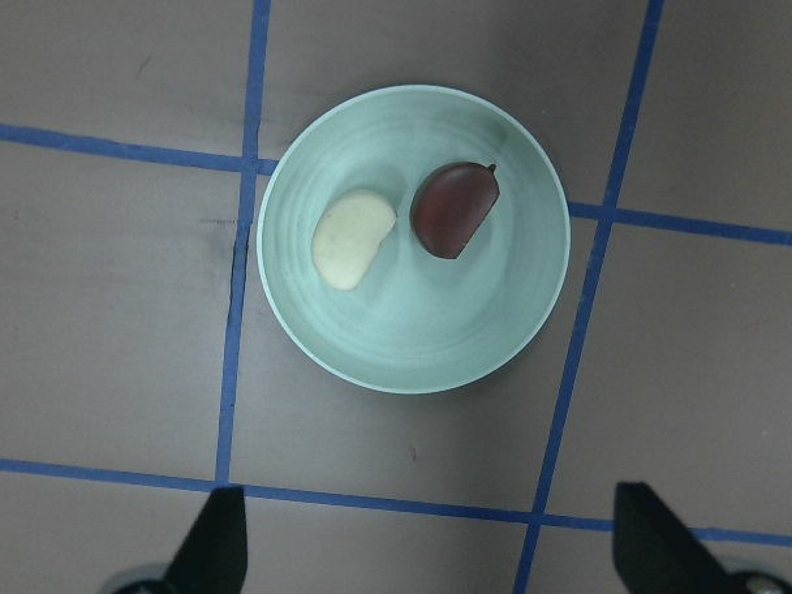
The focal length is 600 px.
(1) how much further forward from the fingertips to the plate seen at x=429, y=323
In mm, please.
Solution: 261 millimeters
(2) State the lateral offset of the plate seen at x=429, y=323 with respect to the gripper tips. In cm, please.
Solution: right 2.3 centimeters
